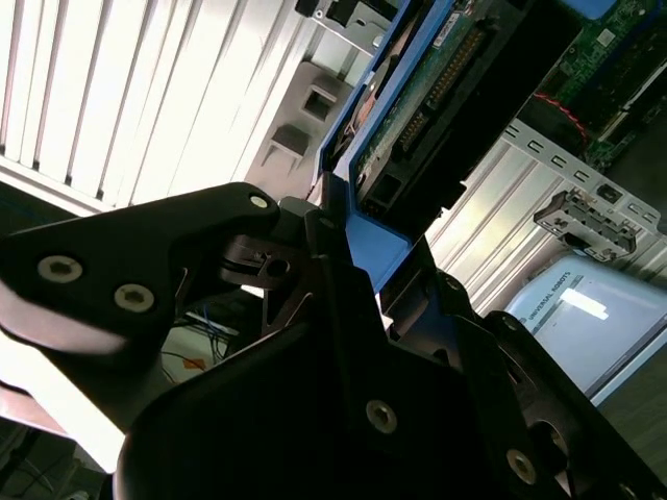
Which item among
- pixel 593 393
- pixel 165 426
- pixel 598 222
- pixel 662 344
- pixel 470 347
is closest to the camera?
pixel 165 426

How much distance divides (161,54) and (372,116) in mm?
363

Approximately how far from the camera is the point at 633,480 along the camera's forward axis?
84 mm

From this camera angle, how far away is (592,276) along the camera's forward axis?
505 millimetres

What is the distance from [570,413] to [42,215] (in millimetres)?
1766

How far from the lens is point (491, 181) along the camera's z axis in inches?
18.94

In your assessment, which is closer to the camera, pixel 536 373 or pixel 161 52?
pixel 536 373

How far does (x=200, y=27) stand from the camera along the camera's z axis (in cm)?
41.4

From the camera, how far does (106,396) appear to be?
0.064 metres

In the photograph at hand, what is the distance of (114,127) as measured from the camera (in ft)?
1.546

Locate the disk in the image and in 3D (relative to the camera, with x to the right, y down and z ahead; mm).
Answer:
[434,77], at (29, -48, 116)

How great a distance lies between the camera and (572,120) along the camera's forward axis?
0.286 m

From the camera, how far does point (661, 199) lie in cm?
36.7

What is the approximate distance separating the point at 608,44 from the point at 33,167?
649 mm

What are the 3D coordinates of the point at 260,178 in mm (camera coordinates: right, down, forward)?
(-85, -81, 487)

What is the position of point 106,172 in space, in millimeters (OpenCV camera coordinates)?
(-276, -92, 501)

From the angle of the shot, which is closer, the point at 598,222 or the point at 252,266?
the point at 252,266

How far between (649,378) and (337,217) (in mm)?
2338
